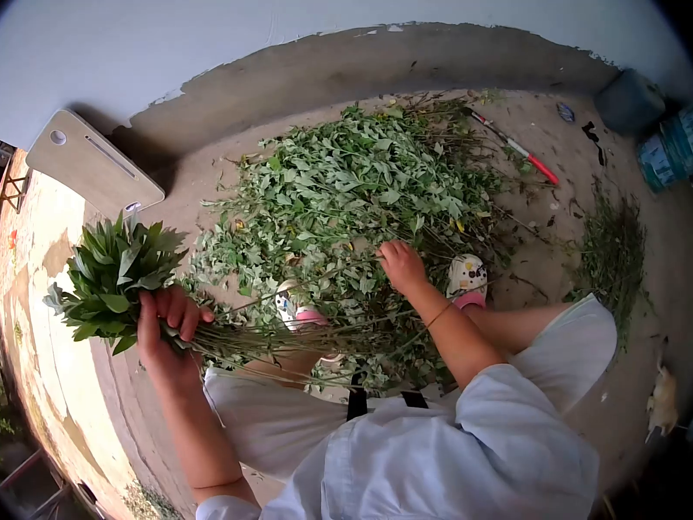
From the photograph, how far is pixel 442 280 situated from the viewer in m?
0.688

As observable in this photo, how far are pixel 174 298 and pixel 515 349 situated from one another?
54.2 cm

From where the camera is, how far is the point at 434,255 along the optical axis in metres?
0.694

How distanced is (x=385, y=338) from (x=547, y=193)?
2.309 feet

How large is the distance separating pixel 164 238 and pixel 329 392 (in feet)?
2.208

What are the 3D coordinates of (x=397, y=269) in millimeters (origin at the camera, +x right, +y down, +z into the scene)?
(94, 18, 487)

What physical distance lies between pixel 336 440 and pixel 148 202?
1.010 m

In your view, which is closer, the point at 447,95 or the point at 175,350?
the point at 175,350

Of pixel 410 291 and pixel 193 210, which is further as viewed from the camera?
pixel 193 210

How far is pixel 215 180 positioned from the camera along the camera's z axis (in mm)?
796

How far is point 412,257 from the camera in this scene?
19.57 inches

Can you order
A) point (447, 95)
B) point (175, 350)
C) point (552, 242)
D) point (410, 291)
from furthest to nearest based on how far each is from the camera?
point (447, 95)
point (552, 242)
point (410, 291)
point (175, 350)

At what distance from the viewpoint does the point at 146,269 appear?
18.4cm

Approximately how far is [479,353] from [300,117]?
832 millimetres

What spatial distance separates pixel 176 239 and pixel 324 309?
484 mm

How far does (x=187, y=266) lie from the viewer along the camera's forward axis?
78.2cm

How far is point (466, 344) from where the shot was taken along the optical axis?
0.333 m

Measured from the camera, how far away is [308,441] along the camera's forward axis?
313mm

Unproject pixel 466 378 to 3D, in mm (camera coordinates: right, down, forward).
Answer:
(172, 168, 323)

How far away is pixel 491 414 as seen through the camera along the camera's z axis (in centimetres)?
19.4

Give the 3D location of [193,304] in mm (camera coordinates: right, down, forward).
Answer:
(-148, 44, 225)

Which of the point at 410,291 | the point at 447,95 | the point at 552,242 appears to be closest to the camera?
the point at 410,291

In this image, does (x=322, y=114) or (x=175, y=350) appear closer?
(x=175, y=350)
